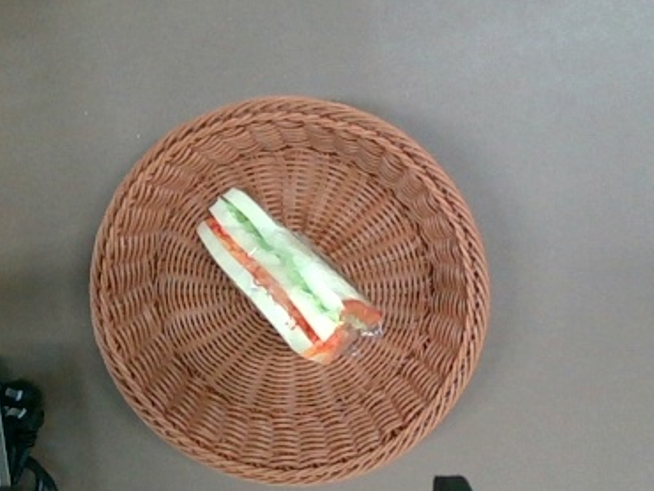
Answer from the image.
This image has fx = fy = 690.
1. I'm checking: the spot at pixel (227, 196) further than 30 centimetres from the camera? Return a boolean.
True
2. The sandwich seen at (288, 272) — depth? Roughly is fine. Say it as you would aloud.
Forty-six centimetres
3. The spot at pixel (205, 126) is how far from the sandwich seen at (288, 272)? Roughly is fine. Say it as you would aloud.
Twelve centimetres
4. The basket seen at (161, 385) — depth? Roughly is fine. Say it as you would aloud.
Fifty-four centimetres
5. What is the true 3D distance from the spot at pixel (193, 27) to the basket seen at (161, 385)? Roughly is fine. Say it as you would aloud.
Twenty-eight centimetres
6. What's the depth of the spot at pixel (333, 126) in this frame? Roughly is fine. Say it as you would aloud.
Forty-eight centimetres
